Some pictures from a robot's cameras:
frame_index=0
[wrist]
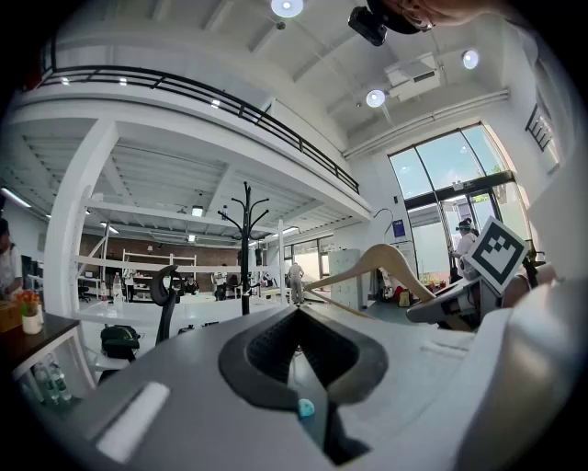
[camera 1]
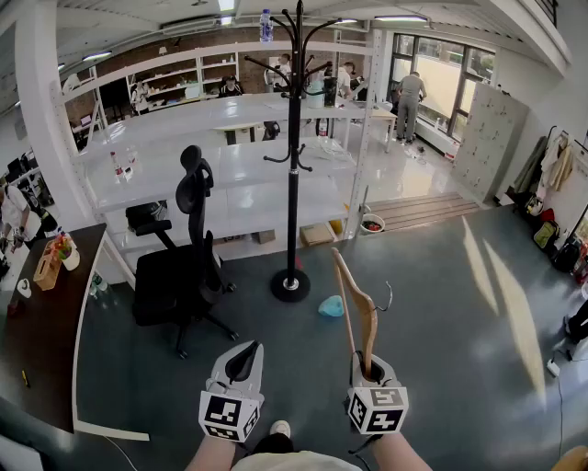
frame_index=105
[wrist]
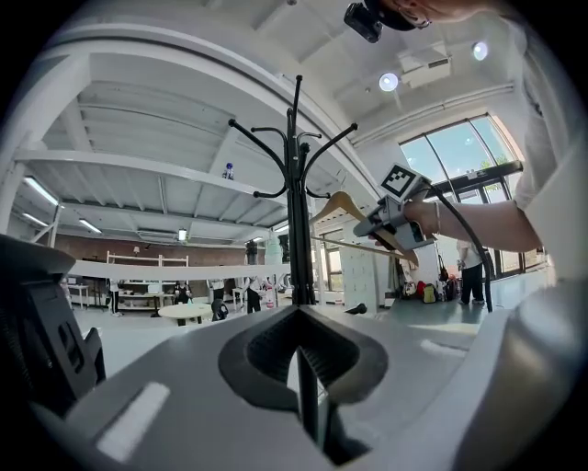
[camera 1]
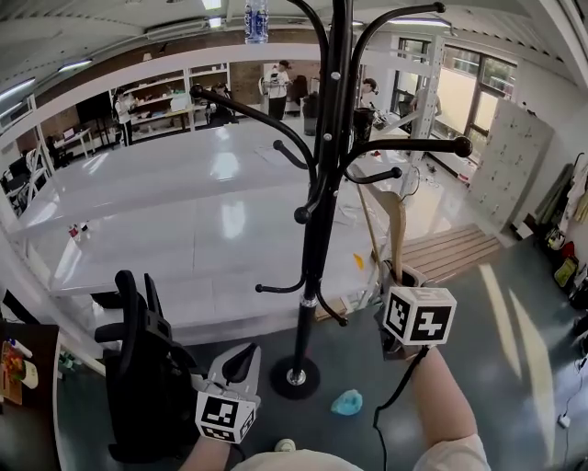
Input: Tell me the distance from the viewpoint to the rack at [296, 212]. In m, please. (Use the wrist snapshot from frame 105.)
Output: 0.33 m
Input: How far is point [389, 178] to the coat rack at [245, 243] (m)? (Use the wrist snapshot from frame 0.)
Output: 4.29 m
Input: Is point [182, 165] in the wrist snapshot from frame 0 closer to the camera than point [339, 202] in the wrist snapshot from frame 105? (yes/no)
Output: no
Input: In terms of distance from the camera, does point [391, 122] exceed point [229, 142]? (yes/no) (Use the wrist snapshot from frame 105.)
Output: yes
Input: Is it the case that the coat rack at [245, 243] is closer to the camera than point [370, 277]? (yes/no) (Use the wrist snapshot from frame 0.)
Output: yes
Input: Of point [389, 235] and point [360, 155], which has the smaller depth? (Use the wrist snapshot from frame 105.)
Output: point [389, 235]
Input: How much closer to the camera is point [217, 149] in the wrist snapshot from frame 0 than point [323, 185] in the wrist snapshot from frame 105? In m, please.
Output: 1.34 m
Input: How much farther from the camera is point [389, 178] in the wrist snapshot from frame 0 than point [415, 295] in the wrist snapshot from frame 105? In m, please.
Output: 0.99 m
